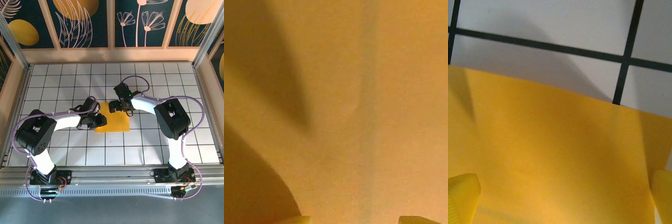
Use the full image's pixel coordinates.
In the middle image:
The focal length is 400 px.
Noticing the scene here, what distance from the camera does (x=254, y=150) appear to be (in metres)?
0.083

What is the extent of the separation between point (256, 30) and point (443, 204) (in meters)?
0.074

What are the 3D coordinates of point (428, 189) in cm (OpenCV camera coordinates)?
(2.6, 2.1, 11.2)

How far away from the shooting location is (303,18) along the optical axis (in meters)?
0.081

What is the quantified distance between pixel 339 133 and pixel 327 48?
2.0 cm

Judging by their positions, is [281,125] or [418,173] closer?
[281,125]

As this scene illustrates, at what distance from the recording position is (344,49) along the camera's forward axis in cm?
8.8

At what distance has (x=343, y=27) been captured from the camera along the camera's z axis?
0.086m

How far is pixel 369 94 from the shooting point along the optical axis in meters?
0.094

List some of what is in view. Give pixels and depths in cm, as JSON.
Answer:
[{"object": "sheet", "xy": [431, 67], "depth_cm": 10.1}]

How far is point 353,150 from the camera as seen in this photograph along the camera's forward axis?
0.096 meters

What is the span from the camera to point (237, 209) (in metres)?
0.085

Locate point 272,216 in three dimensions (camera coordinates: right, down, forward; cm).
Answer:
(-1.4, 2.3, 8.9)

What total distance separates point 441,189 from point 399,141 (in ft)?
0.077

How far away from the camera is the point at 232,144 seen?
81 millimetres
